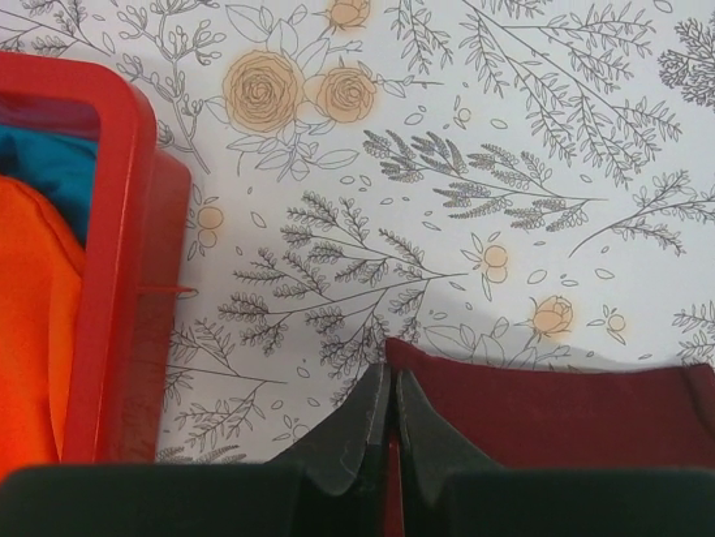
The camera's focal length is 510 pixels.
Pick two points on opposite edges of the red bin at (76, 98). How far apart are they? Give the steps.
Physical size: about 17.3 cm
Edge pixels: (70, 61), (154, 453)
Size in pixels = sqrt((154 - 70)^2 + (453 - 61)^2) = 401 px
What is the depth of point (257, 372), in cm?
24.9
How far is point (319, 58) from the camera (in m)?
0.240
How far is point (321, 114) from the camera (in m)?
0.241
